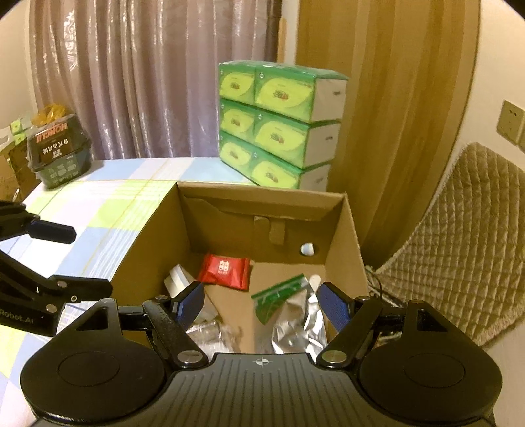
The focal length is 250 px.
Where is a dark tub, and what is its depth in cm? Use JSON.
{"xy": [57, 154], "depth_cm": 45.8}
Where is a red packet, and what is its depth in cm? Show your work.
Location: (226, 268)
Endpoints: (201, 269), (249, 275)
Span in pixels = √((249 − 201)² + (275 − 269)²) = 48 px
True span ≈ 6.8 cm
Depth = focal length × true span / span in pixels = 250 × 6.8 / 48 = 35.4 cm
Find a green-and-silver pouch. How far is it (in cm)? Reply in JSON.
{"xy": [278, 295], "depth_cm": 27.8}
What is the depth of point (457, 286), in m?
0.435
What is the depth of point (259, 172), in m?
0.488
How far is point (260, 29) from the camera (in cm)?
95.7
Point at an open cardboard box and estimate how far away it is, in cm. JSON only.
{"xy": [347, 236], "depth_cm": 25.1}
